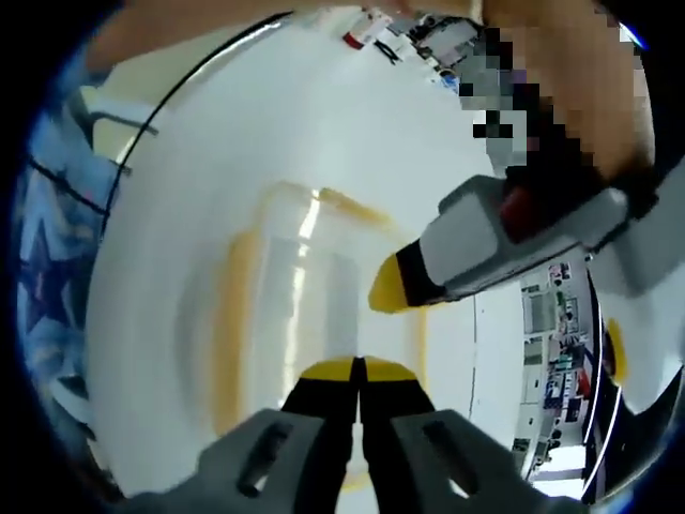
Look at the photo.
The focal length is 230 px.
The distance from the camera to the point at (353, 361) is 4.1 in.
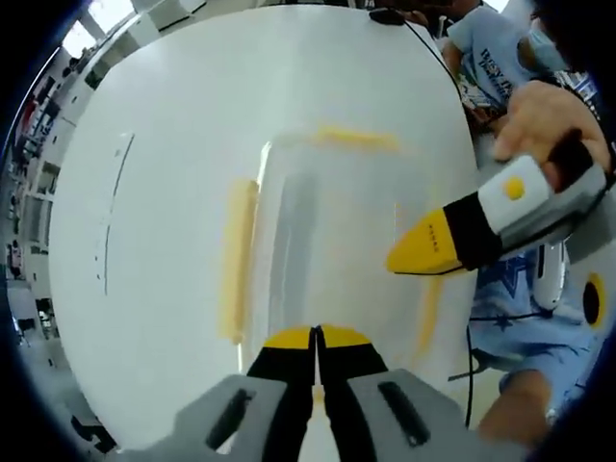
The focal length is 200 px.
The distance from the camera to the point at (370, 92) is 8.8 in.
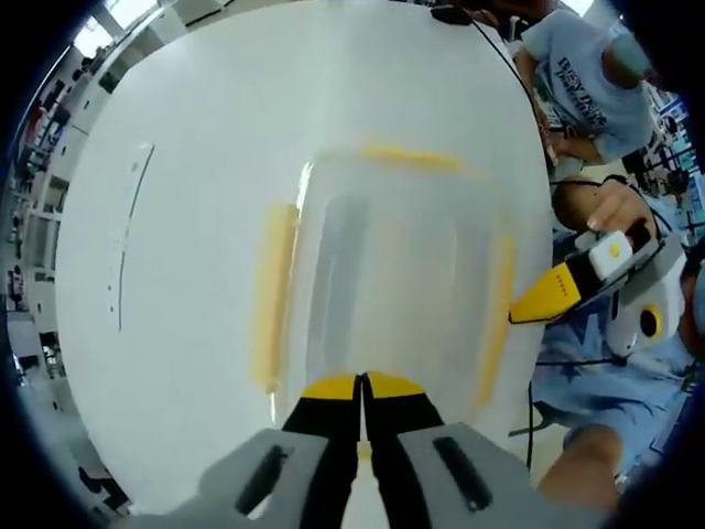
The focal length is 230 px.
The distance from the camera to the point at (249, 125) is 8.6 in.
